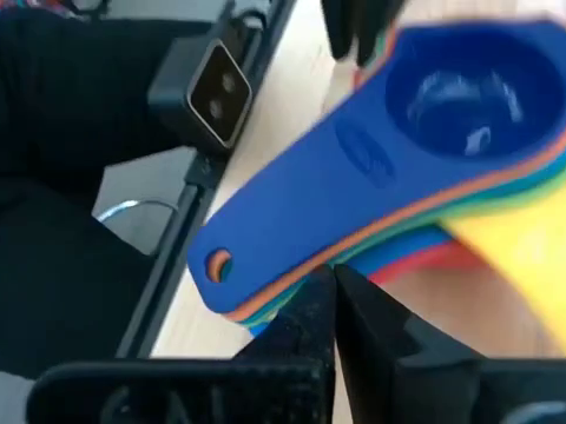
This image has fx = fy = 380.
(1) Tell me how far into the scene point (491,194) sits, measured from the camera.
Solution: About 4.3 in
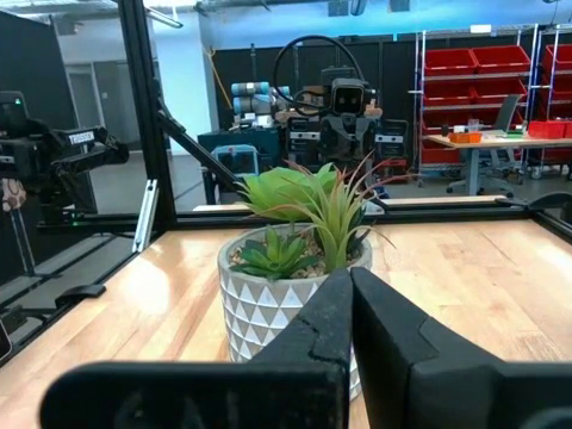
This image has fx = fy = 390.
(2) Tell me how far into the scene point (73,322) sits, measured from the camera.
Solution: About 18.8 in
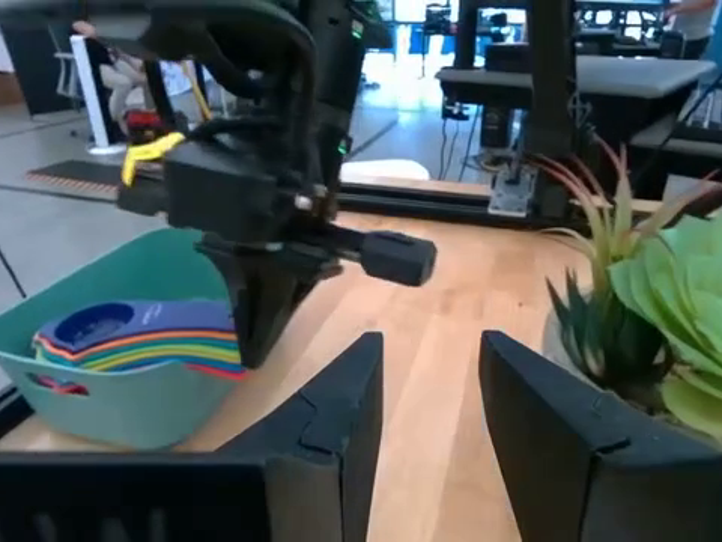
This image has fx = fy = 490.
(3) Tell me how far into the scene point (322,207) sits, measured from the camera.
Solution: About 10.1 in
